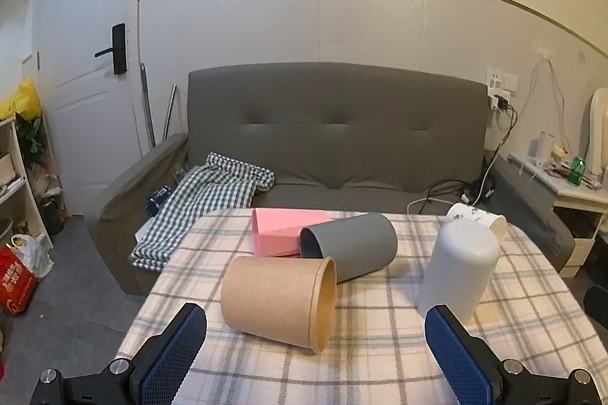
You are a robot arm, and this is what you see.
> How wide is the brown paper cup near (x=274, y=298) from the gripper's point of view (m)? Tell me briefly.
Maybe 0.07m.
